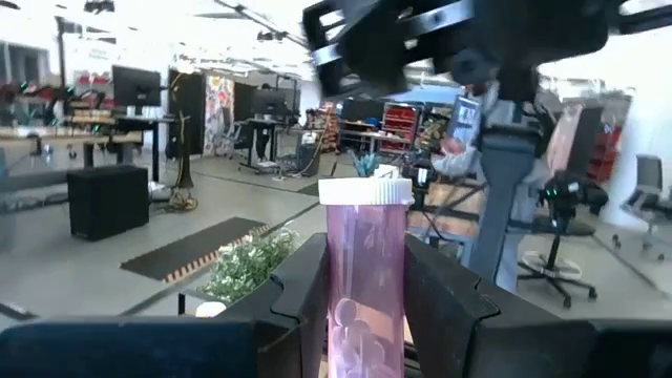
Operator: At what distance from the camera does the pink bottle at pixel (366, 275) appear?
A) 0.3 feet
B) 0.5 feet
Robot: A
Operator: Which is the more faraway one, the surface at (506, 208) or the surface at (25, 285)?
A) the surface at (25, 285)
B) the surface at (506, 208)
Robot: A
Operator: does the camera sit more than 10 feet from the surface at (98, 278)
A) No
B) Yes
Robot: A
